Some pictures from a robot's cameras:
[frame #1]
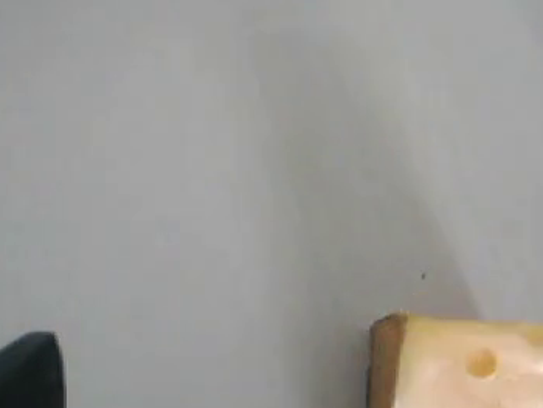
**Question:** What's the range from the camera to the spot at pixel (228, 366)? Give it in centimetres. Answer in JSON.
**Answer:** {"value_cm": 18.8}

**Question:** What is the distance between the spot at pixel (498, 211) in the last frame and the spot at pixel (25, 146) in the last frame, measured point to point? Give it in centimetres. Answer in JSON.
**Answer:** {"value_cm": 13.5}

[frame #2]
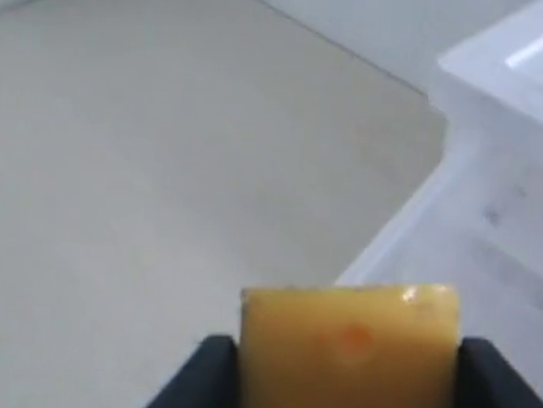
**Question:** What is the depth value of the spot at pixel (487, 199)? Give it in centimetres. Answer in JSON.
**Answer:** {"value_cm": 29.7}

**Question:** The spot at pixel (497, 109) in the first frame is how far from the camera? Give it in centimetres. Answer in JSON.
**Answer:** {"value_cm": 23.1}

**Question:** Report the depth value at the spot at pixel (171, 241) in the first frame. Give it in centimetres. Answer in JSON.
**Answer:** {"value_cm": 20.6}

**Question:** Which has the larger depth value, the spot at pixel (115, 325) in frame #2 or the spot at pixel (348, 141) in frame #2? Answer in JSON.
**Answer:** {"value": "spot at pixel (348, 141) in frame #2"}

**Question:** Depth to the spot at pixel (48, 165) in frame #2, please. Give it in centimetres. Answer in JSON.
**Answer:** {"value_cm": 61.1}

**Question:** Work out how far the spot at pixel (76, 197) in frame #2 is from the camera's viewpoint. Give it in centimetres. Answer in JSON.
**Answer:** {"value_cm": 58.1}

